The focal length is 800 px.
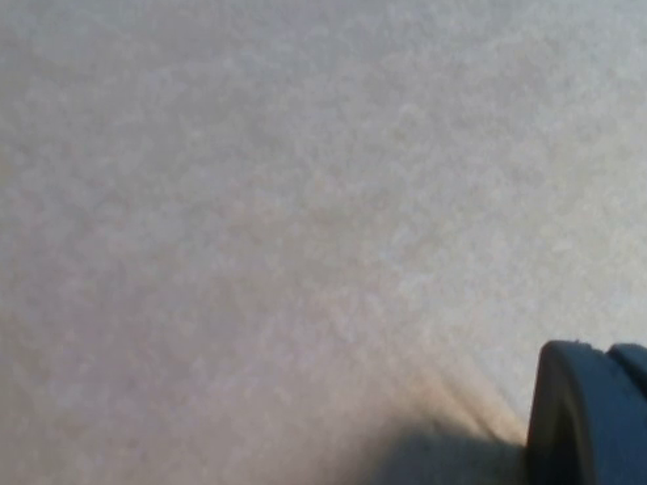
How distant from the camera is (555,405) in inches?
4.12

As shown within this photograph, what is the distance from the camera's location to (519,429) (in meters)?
0.12

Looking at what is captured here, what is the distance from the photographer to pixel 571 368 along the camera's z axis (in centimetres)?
10.4

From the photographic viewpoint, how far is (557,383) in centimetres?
10.5

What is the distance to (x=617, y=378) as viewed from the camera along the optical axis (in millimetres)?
102

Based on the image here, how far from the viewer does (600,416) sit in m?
0.10
